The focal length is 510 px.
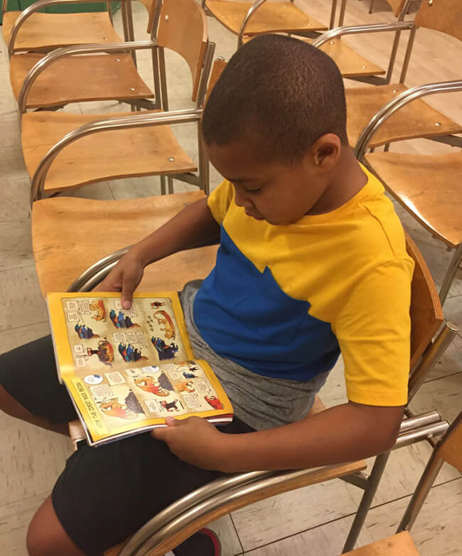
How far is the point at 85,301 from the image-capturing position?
2.86 feet

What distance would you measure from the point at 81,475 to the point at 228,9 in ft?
7.78

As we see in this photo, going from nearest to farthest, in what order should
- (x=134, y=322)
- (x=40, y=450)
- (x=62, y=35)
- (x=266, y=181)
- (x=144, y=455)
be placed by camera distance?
(x=266, y=181)
(x=144, y=455)
(x=134, y=322)
(x=40, y=450)
(x=62, y=35)

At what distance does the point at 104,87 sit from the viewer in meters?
1.83

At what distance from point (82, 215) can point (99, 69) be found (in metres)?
0.98

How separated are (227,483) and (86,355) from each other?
30cm

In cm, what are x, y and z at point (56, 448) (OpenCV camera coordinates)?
(-43, 43, 128)

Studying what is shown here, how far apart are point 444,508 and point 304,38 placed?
233 centimetres

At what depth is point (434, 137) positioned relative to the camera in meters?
1.62

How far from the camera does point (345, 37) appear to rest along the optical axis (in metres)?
3.72

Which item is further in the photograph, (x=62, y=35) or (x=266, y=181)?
(x=62, y=35)

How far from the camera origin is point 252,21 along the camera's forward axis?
2350 mm

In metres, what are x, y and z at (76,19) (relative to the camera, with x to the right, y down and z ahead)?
(-0.70, -1.17, 2.34)

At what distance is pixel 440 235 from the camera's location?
1.23 m

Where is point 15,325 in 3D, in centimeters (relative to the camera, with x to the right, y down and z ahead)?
(-66, 15, 158)

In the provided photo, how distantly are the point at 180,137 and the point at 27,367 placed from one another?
1.84m

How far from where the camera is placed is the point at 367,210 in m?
0.62

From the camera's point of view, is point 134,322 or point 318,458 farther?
point 134,322

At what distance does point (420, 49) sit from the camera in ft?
11.6

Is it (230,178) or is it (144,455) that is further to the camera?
(144,455)

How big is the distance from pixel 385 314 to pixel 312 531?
767 millimetres

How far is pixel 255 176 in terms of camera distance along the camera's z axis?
577 millimetres

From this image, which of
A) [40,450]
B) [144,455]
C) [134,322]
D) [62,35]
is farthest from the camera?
[62,35]
